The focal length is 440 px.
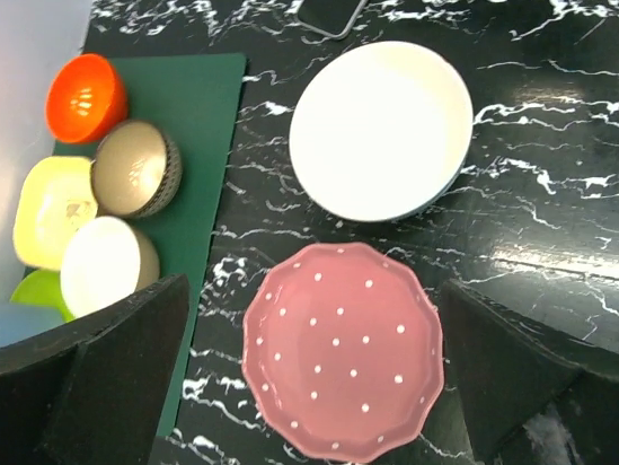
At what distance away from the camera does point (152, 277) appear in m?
0.48

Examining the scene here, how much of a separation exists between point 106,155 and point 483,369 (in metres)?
0.50

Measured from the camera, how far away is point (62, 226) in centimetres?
58.8

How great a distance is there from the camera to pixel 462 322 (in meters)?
0.12

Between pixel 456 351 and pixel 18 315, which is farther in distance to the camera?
pixel 18 315

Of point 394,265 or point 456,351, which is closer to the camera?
point 456,351

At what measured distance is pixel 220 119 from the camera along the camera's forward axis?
1.701 feet

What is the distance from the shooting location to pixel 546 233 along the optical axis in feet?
1.21

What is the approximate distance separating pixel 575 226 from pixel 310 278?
23.8cm

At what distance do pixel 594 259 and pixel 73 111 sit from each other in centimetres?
60.2

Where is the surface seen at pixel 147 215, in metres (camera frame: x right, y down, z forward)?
(-0.178, -0.019, 0.484)

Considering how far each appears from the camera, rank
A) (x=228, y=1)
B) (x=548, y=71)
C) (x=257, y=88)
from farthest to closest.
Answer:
(x=228, y=1), (x=257, y=88), (x=548, y=71)

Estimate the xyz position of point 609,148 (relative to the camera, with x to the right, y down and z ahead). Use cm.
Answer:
(24.9, -7.0, 35.8)

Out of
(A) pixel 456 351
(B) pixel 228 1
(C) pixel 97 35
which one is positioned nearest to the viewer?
(A) pixel 456 351

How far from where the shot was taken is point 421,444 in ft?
1.25

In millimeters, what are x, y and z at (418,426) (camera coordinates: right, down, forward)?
(91, 160, 361)

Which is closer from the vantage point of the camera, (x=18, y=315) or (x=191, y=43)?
(x=18, y=315)

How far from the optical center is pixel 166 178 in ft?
1.53

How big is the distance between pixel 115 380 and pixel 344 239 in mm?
350

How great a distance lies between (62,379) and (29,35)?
0.66m

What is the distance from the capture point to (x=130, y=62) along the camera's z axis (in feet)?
1.94

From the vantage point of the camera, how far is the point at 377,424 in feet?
1.27

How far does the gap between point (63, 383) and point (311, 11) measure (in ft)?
1.64
